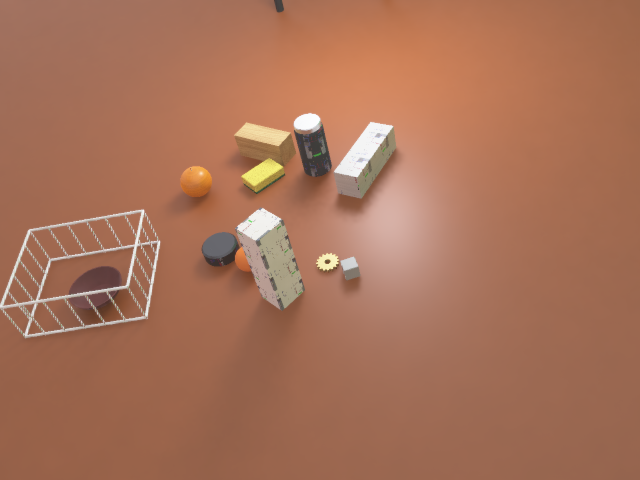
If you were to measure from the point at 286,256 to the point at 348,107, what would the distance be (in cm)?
69.6

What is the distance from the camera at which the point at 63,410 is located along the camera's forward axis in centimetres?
133.3

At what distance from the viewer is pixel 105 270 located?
1.559m

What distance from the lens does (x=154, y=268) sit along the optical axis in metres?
1.561

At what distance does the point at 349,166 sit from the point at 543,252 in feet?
1.608

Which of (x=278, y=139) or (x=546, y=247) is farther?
(x=278, y=139)

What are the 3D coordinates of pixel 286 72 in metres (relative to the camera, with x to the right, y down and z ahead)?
(-0.105, -0.526, 2.077)

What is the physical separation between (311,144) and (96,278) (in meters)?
0.604

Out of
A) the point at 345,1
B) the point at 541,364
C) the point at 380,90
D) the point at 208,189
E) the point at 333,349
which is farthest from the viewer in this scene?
the point at 345,1

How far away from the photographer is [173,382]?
133.0 cm

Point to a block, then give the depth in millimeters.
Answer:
[265,143], 1722 millimeters

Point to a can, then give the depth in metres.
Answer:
(220, 249), 1.523 metres

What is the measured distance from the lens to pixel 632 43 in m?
1.841

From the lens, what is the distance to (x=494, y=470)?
1.087 m

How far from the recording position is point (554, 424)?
1.123m

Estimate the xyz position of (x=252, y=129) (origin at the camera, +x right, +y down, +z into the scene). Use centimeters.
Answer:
(-18.1, -29.6, 177.4)

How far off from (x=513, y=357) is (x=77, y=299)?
96.6 centimetres

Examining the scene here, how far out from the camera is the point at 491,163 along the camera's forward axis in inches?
63.25

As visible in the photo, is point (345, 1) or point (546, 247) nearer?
point (546, 247)
